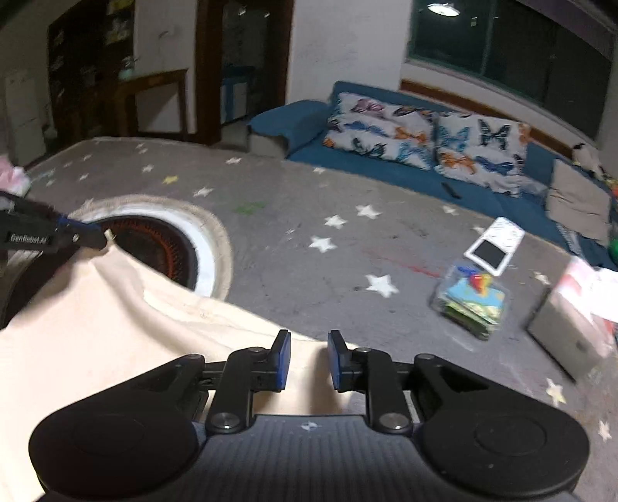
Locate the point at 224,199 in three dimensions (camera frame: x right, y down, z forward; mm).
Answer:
(-102, -82, 330)

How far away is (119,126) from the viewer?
1.52 metres

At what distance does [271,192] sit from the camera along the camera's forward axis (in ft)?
1.15

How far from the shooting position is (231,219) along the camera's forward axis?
0.30 metres

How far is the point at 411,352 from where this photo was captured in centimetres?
19.1

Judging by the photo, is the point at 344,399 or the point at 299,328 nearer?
the point at 344,399

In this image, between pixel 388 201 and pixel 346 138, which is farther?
pixel 346 138

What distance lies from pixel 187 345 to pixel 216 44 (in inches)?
104.96

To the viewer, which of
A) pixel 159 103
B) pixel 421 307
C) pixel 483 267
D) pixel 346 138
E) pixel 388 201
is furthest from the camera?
pixel 159 103

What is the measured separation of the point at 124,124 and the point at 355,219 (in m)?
2.08

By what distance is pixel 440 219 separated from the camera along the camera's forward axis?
34.3 cm

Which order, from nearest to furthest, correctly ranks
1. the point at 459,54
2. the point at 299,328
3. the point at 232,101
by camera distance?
the point at 299,328 < the point at 459,54 < the point at 232,101

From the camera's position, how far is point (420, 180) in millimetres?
1273

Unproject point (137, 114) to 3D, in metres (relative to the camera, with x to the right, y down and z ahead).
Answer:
(-1.675, -1.497, 2.153)

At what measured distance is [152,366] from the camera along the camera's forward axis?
0.519 feet

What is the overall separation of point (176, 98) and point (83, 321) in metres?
2.58

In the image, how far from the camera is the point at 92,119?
7.234 ft

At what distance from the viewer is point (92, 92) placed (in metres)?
1.49

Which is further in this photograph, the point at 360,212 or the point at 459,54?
the point at 459,54

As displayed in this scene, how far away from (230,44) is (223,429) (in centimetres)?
398.9

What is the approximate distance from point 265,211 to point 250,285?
11.5cm

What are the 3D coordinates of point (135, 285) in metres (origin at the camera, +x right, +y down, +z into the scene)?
(-0.142, 0.015, 0.205)

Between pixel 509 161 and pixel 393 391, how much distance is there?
72.76 inches
